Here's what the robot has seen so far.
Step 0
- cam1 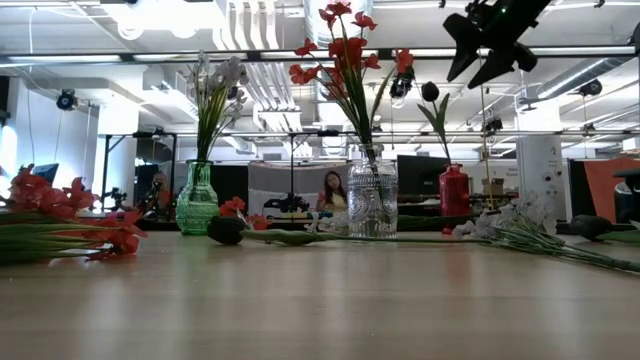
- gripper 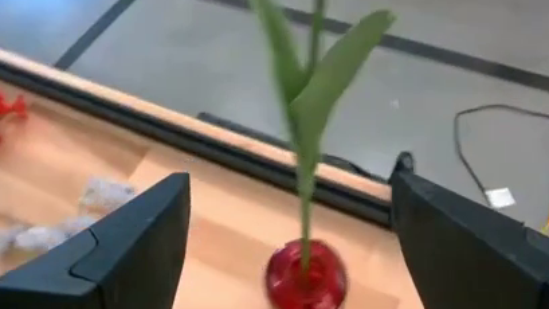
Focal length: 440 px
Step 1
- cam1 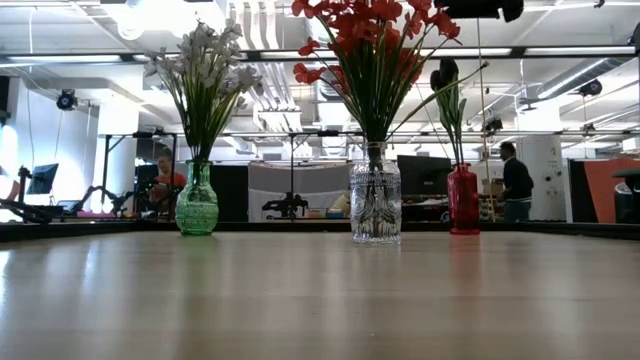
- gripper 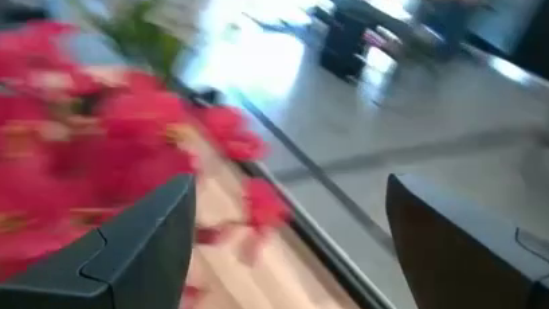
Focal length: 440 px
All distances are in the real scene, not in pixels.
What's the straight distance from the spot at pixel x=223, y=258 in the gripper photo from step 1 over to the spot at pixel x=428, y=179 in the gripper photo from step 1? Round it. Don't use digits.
Two hundred twenty-three centimetres.

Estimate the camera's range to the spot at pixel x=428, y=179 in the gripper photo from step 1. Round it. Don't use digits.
Two hundred fifty-five centimetres.

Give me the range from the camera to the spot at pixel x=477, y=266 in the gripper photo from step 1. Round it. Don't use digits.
Seven centimetres.

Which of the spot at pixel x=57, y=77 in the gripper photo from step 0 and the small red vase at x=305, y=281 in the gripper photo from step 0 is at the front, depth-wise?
The small red vase at x=305, y=281 in the gripper photo from step 0.

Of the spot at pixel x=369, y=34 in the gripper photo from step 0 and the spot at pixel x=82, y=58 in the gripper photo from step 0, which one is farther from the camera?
The spot at pixel x=82, y=58 in the gripper photo from step 0.

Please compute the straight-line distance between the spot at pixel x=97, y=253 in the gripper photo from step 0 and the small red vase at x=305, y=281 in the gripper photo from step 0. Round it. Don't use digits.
Twenty-two centimetres.

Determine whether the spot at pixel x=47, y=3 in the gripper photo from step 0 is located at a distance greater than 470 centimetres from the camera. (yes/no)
No.

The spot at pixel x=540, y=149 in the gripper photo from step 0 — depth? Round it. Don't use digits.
One hundred forty-two centimetres.

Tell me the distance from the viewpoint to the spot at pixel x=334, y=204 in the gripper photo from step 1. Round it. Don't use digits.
Two hundred thirteen centimetres.

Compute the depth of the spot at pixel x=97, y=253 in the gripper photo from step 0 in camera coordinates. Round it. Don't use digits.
Seven centimetres.

